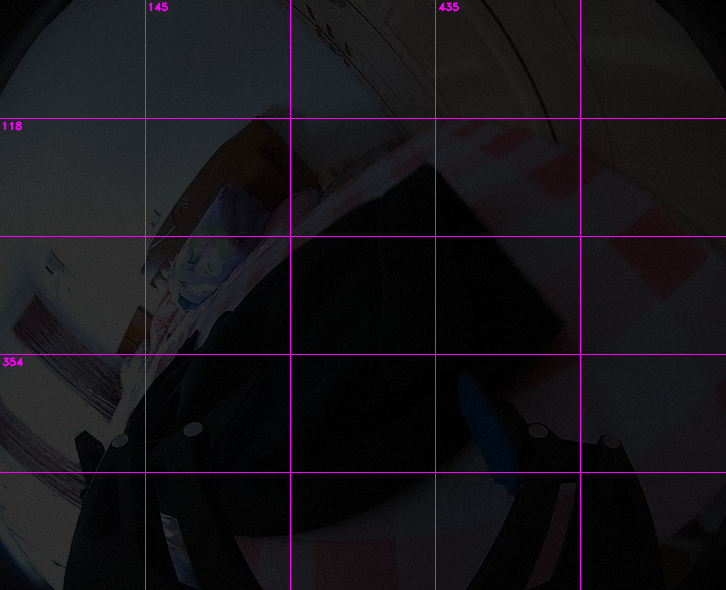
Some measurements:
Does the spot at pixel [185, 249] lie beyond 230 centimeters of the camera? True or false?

false

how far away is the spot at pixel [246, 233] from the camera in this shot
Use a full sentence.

The z-distance from the camera to the spot at pixel [246, 233] is 132.2 centimeters.

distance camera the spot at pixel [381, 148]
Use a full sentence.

The distance from the camera to the spot at pixel [381, 148] is 150.8 centimeters.

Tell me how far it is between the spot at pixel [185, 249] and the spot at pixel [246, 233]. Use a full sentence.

The estimated distance from the spot at pixel [246, 233] to the spot at pixel [185, 249] is 41.6 centimeters.

